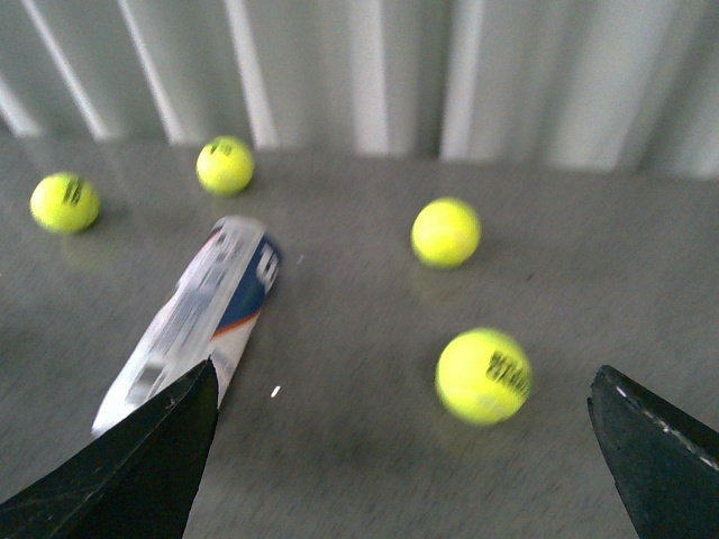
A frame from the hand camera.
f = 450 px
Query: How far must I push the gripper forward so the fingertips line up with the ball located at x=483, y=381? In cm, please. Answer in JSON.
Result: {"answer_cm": 15.5}
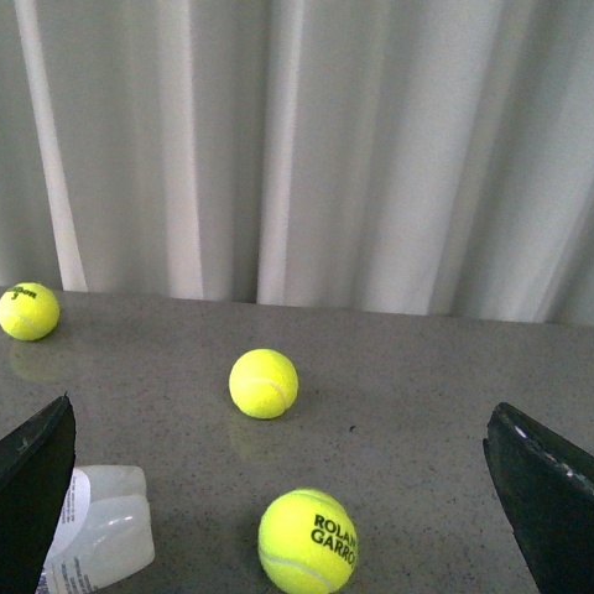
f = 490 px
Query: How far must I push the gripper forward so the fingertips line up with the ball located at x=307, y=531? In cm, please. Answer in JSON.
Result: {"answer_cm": 12.5}
